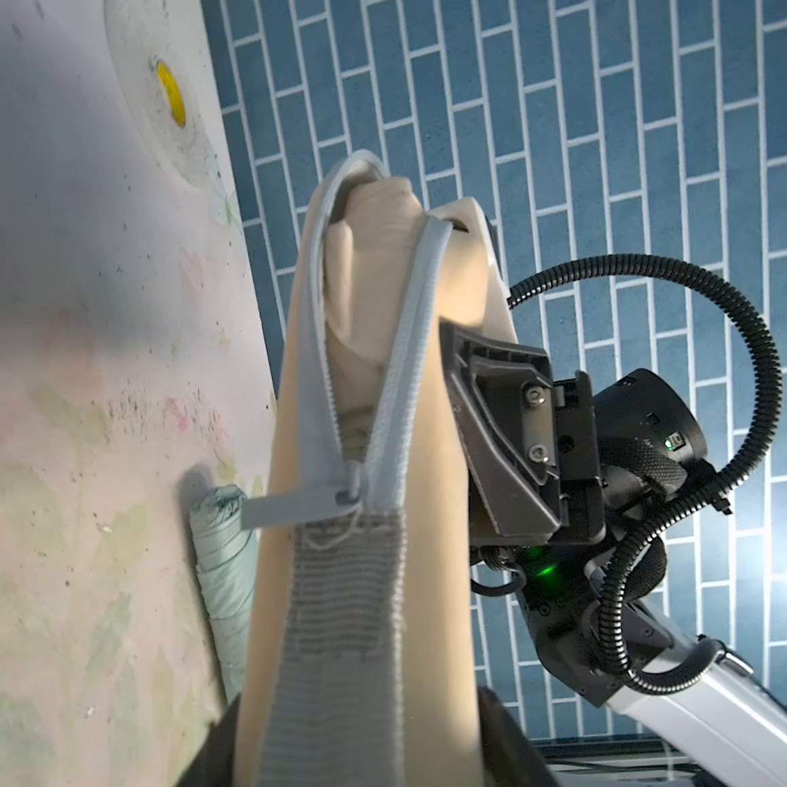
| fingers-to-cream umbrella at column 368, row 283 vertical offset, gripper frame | Up 6.8cm |
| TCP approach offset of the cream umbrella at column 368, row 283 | 5.6cm |
